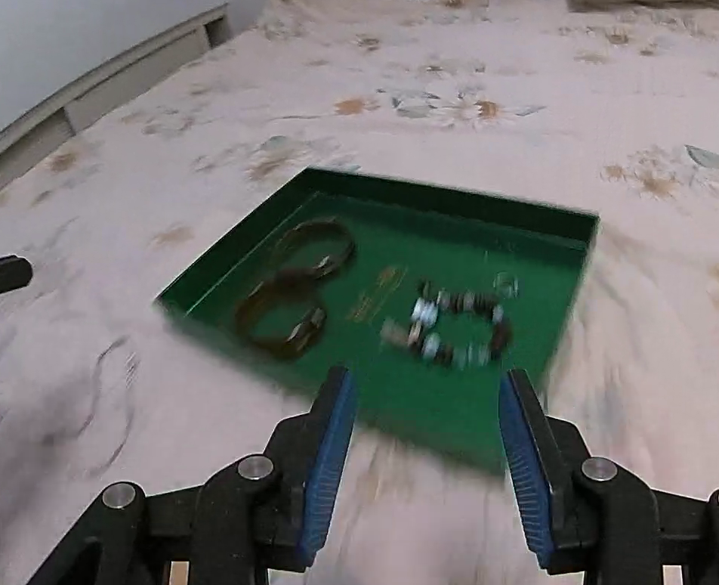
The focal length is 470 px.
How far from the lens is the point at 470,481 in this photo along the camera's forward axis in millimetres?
237

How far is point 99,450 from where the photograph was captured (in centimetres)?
30.7

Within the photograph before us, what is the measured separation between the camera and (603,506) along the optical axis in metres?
0.064

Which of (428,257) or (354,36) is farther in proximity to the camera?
(354,36)

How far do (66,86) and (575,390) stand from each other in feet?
5.647

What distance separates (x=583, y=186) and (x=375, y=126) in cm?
29.8

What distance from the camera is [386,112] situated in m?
0.617

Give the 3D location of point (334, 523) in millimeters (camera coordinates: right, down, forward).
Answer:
(-18, 128, 237)

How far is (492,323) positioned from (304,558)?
0.260 meters

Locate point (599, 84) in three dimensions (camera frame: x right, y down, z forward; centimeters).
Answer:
(34.9, -30.8, 57.4)

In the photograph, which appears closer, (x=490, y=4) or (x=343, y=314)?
(x=343, y=314)

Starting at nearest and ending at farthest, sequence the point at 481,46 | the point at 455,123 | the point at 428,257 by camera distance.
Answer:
the point at 428,257, the point at 455,123, the point at 481,46

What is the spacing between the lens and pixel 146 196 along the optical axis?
0.608 metres

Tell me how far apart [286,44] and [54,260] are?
0.878 m

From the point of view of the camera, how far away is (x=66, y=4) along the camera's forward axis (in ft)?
3.768

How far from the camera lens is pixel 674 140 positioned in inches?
16.66

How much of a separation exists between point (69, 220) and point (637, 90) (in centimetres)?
88.4

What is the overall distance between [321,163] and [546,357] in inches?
14.59

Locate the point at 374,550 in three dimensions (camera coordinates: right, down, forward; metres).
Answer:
(0.004, 0.137, 0.221)

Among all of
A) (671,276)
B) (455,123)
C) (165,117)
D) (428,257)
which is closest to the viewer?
(671,276)

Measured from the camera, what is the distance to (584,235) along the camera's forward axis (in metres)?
0.338

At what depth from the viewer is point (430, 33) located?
0.931m

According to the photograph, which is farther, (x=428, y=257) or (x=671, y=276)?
(x=428, y=257)
